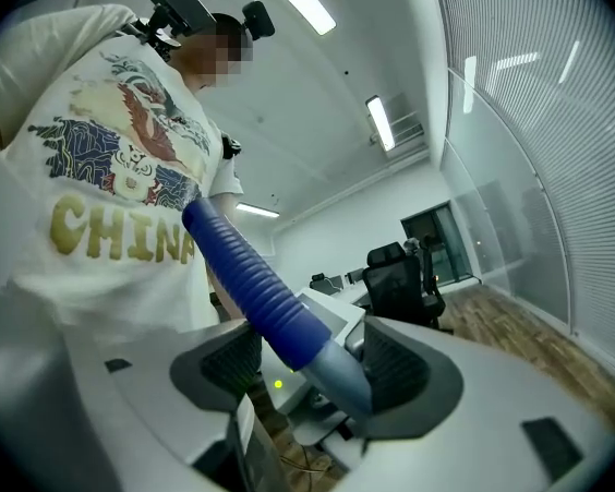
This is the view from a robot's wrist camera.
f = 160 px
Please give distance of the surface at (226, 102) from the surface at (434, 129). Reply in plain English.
roughly 3.39 m
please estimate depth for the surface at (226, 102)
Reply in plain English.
About 1.84 m from the camera.
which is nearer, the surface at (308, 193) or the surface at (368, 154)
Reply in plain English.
The surface at (368, 154) is closest.
